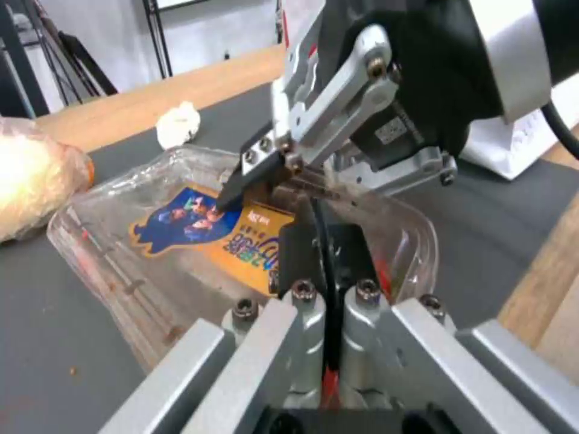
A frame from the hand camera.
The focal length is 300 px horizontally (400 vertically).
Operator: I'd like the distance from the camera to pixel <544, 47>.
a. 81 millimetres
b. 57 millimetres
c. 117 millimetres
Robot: a.
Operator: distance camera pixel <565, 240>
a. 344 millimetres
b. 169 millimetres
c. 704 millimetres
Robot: b.
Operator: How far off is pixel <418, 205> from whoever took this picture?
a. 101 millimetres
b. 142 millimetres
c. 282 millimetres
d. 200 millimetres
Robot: d.
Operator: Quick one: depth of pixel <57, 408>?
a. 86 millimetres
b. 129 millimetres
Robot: b.
